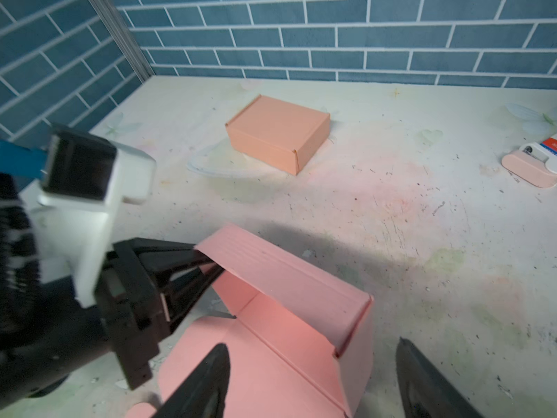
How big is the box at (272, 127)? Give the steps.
Physical span ≈ 16.0 cm
Endpoints: (238, 113), (318, 147)
Span in pixels = √((318 − 238)² + (147 − 113)²) = 87 px
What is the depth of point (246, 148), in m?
0.419
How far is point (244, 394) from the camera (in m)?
0.232
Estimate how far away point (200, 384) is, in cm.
7.1
